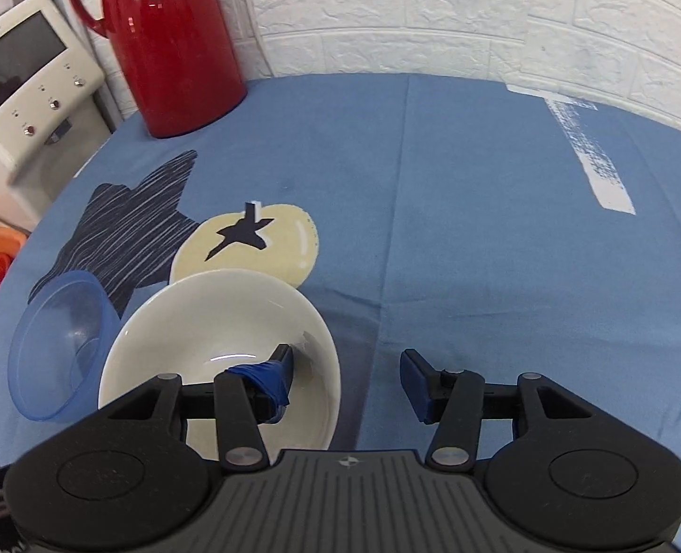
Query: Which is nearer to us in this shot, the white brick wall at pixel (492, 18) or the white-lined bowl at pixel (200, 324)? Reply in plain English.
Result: The white-lined bowl is closer.
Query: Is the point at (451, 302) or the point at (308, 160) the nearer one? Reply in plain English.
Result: I'd say the point at (451, 302).
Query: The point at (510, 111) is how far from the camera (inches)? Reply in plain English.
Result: About 11.7 inches.
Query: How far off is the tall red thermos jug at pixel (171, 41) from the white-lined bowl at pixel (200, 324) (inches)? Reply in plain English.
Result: I get 12.3 inches.
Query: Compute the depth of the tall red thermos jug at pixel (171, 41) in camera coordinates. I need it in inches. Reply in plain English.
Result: About 10.8 inches.
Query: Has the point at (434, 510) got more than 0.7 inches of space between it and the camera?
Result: yes
